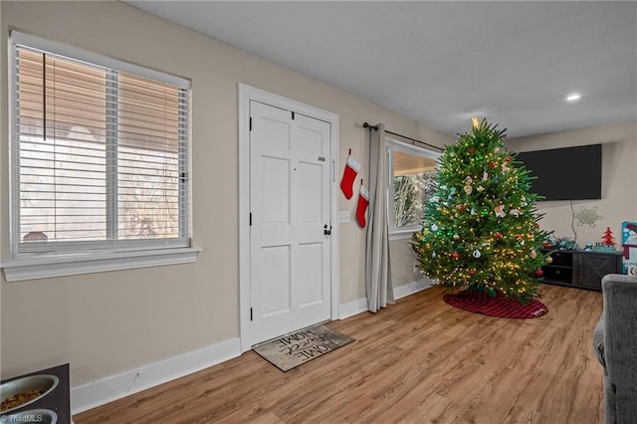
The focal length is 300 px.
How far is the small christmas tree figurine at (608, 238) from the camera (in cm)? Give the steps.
Edges: (608, 226), (608, 247)
True size: about 30.4 cm
Apparent size = 247 - 226 = 21 px
Depth = focal length * true size / apparent size = 300 * 30.4 / 21 = 434.3 cm
